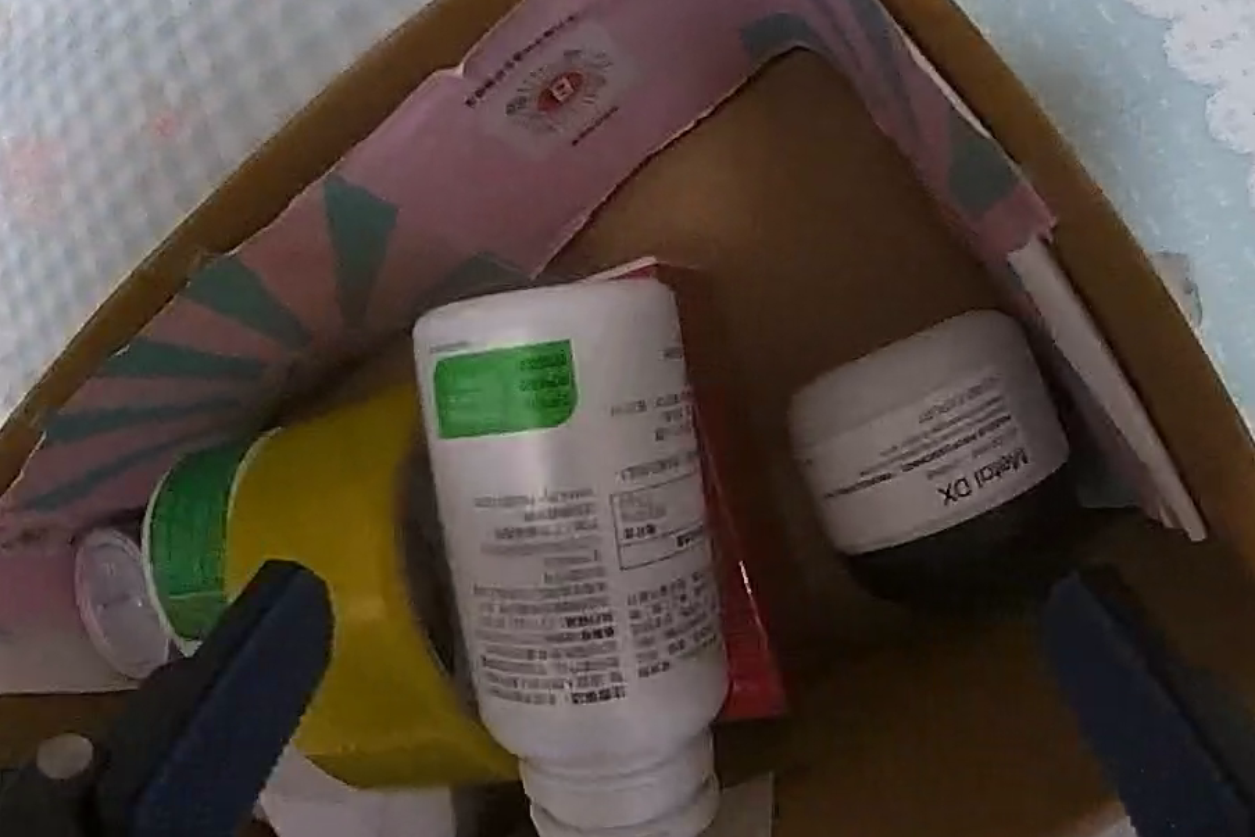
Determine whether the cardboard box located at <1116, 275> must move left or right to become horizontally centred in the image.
left
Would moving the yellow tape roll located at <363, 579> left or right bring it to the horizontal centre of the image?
right
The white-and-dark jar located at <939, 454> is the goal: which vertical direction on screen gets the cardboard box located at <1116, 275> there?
down
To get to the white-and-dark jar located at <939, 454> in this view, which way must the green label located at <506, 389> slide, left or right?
right
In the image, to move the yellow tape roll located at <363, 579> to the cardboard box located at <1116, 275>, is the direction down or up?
up
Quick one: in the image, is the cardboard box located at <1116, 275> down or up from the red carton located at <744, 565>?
up
